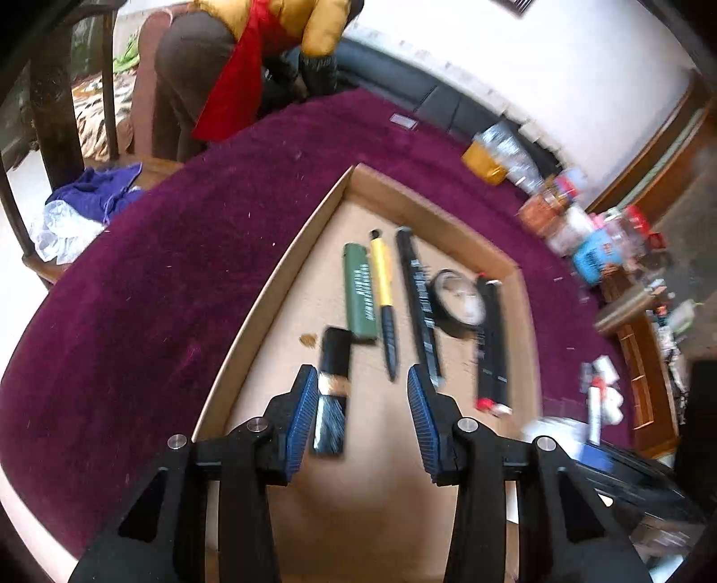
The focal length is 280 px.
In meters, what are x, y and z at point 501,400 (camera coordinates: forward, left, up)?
(0.189, -0.113, -0.077)

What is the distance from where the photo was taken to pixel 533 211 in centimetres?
45.5

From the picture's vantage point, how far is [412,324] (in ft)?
0.658

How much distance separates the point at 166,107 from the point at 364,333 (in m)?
1.145

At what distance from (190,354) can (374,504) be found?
0.432 ft

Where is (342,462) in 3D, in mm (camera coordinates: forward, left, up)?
(134, 10, -87)

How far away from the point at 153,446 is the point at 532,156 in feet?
5.870

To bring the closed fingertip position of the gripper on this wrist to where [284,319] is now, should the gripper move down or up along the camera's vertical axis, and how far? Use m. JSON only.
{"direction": "up", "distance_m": 0.025}

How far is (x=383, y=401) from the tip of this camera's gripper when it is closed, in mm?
45

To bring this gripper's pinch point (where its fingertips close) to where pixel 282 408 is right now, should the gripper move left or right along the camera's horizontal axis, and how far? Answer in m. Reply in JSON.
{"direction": "left", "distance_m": 0.025}

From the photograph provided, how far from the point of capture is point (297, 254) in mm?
167

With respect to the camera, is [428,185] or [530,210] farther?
[530,210]

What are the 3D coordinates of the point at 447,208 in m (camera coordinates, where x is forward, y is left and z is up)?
(0.337, -0.116, 0.126)

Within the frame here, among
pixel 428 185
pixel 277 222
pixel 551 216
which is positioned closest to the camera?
pixel 277 222

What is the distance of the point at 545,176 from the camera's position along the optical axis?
1.223 m

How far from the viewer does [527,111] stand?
44.02 inches

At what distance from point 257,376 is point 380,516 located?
4.24 inches

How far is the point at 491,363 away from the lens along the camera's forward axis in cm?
20.5

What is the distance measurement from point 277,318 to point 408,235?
0.145 metres

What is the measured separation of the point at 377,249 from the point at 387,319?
66mm

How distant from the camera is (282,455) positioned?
0.063m

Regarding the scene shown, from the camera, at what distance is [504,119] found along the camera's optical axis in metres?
1.140

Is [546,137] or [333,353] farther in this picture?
[546,137]

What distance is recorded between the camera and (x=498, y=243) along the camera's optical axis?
35.8 cm

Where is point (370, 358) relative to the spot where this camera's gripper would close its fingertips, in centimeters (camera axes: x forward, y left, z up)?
(4.5, -0.7, -0.1)

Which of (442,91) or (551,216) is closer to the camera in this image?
(551,216)

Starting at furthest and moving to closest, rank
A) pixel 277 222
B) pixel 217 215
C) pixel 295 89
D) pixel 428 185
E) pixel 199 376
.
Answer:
pixel 295 89, pixel 428 185, pixel 277 222, pixel 217 215, pixel 199 376
